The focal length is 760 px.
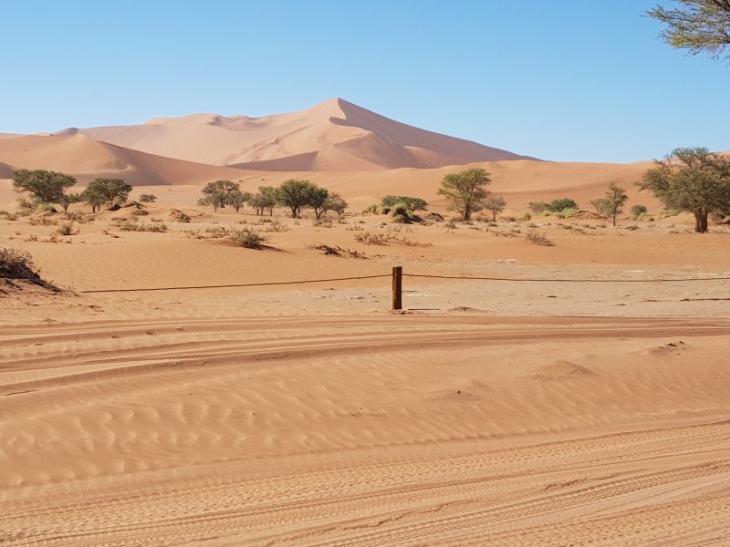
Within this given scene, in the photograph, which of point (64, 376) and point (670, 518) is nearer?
point (670, 518)

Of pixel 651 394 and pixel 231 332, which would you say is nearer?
pixel 651 394

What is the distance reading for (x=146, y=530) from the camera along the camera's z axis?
16.1 ft

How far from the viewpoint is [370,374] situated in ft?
30.7

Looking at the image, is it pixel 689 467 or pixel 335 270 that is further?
pixel 335 270

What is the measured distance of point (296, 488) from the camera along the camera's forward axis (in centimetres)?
579

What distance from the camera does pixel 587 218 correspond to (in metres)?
62.8

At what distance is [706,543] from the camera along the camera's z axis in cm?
481

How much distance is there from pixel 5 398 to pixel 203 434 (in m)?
2.09

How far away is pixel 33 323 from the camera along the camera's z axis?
11742mm

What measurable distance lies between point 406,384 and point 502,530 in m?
4.05

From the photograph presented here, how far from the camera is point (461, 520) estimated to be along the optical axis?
5.16 m

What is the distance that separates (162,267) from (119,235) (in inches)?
355

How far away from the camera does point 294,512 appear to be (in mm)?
5246

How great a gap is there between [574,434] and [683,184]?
3761cm

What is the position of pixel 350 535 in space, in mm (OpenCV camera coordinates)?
(-91, 1686, 4859)

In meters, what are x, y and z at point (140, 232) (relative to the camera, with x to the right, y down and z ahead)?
(-9.83, -1.82, 33.16)

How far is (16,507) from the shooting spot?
17.0 feet

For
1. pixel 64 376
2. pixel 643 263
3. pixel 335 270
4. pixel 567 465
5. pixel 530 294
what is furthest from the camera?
pixel 643 263

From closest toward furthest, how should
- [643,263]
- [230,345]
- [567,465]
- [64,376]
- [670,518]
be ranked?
[670,518] < [567,465] < [64,376] < [230,345] < [643,263]

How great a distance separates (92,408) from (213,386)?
142cm

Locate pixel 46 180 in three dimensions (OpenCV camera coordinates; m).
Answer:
(-23.46, -6.83, 55.78)

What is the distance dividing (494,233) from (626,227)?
13608 millimetres
